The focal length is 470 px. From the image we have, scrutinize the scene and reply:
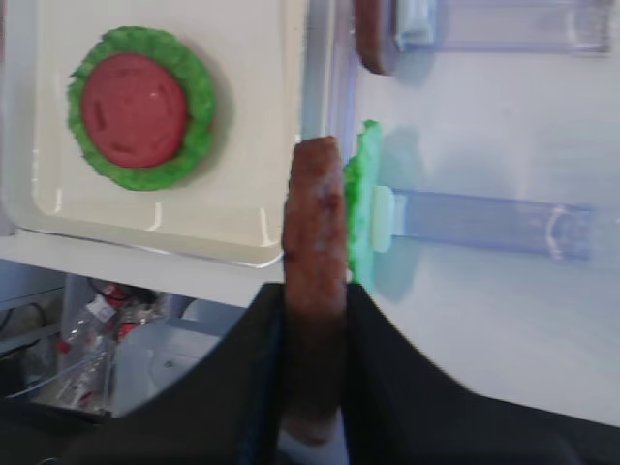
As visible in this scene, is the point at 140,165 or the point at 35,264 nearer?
the point at 140,165

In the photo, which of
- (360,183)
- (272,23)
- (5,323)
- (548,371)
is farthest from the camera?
(5,323)

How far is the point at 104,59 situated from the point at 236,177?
0.411ft

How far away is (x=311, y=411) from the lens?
0.359ft

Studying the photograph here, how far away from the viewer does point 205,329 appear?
0.697 m

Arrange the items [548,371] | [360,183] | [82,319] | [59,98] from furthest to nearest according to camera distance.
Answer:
[82,319]
[59,98]
[548,371]
[360,183]

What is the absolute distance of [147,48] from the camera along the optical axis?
0.344 m

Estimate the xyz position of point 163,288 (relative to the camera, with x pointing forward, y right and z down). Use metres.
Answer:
(0.376, -0.118, 0.056)

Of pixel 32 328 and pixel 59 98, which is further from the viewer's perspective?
pixel 32 328

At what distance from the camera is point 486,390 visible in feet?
1.025

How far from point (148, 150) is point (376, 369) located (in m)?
0.300

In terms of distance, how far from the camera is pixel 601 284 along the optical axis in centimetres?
29.0

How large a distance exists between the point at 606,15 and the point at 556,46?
3.2 centimetres

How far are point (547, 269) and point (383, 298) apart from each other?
0.105 metres

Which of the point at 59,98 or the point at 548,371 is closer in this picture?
the point at 548,371

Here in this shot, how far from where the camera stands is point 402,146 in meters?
0.319

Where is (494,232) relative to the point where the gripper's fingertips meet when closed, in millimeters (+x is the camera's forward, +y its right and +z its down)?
(183, 117, -15)

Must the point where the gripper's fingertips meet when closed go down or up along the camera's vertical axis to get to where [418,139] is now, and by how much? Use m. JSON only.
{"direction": "up", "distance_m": 0.077}

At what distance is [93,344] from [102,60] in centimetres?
99.3

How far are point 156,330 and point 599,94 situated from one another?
2.036 ft

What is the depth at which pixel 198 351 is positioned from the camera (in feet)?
2.177

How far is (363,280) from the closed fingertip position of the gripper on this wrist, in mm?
128

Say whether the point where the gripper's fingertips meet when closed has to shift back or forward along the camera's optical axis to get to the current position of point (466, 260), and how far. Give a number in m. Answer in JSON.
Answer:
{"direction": "forward", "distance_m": 0.189}

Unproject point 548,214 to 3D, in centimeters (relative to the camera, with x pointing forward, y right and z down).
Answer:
(29.6, 14.7, -0.2)

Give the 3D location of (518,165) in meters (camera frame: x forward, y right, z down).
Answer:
(0.299, 0.130, -0.033)

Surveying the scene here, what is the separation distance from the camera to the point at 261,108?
1.129 feet

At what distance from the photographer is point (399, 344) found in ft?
0.286
